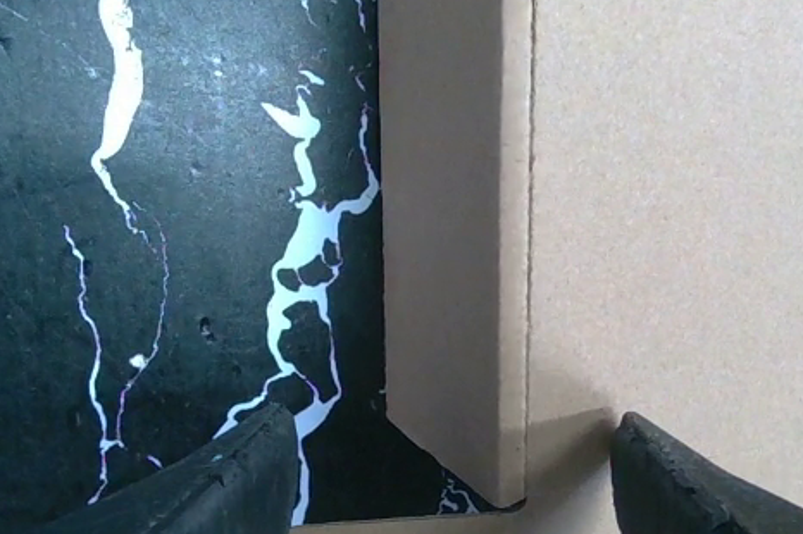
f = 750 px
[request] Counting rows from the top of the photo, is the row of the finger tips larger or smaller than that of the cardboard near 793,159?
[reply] larger
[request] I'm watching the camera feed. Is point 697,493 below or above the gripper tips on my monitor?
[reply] below
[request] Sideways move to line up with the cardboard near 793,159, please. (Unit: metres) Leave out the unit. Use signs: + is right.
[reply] 0.073
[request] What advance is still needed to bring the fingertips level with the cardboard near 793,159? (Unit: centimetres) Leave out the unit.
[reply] 4.8
